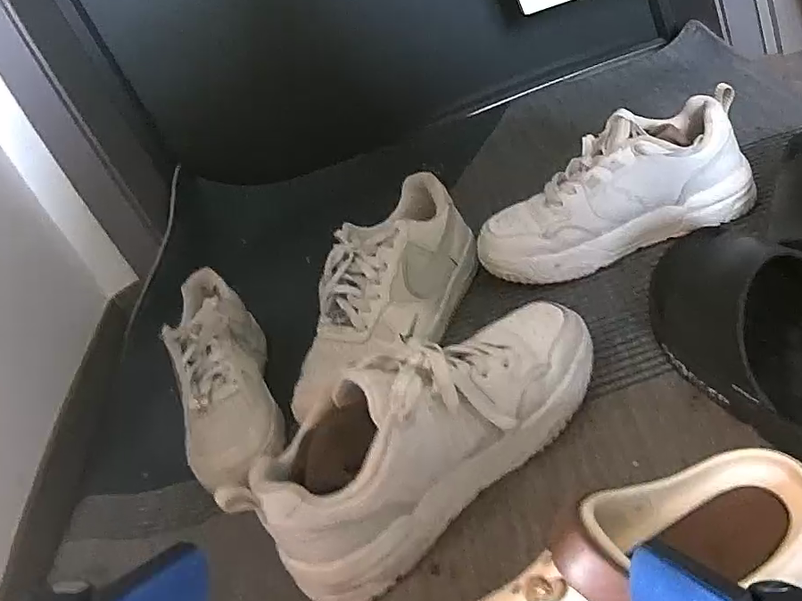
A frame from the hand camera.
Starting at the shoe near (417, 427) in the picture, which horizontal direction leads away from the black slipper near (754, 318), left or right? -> Left.
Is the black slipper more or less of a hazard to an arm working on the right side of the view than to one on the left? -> More.
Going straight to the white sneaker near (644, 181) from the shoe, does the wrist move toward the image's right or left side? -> Right.
